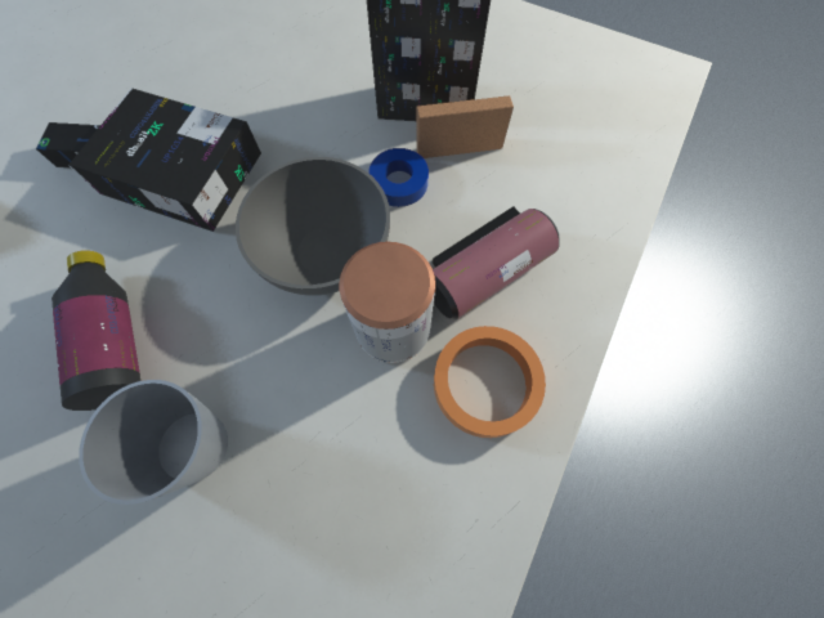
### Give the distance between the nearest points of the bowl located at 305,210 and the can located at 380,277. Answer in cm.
0.5 centimeters.

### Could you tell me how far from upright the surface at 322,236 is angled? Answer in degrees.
90 degrees.

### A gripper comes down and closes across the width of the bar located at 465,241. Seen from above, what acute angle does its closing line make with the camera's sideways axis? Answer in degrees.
55 degrees.

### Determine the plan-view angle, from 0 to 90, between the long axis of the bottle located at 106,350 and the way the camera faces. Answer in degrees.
21 degrees.

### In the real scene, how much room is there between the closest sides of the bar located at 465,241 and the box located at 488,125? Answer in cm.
8.7 centimeters.

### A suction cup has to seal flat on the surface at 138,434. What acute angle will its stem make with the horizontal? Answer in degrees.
10 degrees.

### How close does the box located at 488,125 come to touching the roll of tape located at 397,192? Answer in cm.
0.6 centimeters.

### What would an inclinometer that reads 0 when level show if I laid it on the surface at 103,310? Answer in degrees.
47 degrees.

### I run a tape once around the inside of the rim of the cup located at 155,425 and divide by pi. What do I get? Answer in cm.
8.2 centimeters.

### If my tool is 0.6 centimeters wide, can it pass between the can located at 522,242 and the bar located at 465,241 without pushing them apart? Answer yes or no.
Yes.

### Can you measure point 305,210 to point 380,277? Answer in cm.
18.2 centimeters.

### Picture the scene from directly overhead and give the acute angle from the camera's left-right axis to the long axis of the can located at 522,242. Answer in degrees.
35 degrees.

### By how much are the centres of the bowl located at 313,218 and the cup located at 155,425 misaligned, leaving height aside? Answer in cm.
22.6 centimeters.

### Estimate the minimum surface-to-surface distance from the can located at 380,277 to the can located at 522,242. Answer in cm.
1.1 centimeters.

